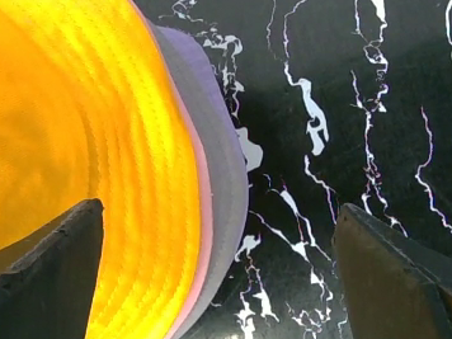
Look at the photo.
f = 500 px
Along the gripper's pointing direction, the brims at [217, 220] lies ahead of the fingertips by 4.4 cm.
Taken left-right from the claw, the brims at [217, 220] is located 0.1 cm to the right.
